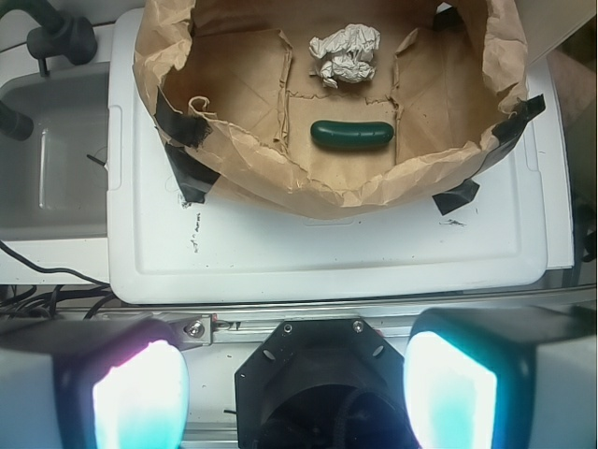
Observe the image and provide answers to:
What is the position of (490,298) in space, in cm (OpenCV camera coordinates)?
(20.6, 7.0, 29.8)

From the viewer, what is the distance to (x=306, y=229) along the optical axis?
30.5 cm

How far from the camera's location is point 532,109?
0.189 meters

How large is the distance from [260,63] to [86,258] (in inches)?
10.90

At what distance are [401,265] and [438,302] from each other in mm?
53

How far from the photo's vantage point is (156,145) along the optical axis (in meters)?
0.313

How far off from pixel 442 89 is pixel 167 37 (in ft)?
0.849

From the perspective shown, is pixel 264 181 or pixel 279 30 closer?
pixel 264 181

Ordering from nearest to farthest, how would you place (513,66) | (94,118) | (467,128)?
1. (513,66)
2. (467,128)
3. (94,118)

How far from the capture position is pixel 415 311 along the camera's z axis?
300mm

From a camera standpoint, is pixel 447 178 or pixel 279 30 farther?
pixel 279 30

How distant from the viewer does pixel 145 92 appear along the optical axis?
0.187m

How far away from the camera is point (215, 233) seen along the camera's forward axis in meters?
0.307

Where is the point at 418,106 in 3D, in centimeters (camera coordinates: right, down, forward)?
(13.3, -12.2, 30.0)

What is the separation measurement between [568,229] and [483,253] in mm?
104

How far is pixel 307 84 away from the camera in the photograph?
11.98 inches

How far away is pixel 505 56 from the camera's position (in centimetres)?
19.2

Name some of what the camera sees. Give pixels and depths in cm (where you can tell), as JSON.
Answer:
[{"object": "crumpled off-white paper wad", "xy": [346, 53], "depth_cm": 27.3}, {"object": "white plastic lid", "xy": [318, 253], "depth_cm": 30.4}, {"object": "crumpled brown paper bag", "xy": [327, 192]}]
